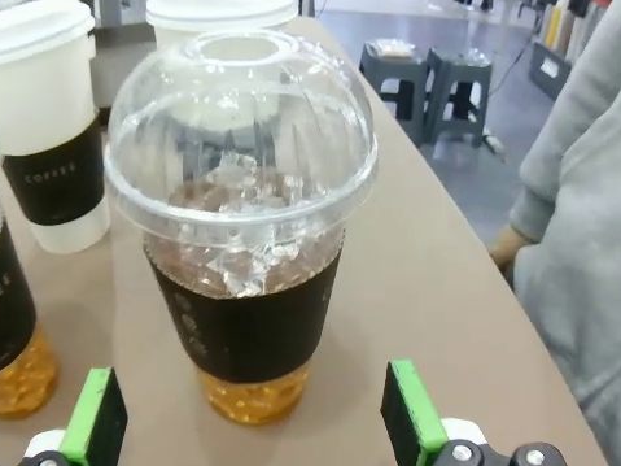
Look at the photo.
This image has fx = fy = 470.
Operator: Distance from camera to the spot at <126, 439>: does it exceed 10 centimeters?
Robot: yes
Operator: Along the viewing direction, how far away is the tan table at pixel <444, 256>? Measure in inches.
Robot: 12.9
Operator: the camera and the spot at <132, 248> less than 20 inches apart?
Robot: yes
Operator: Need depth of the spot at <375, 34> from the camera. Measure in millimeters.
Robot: 3438
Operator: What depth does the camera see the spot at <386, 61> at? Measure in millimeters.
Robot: 1890
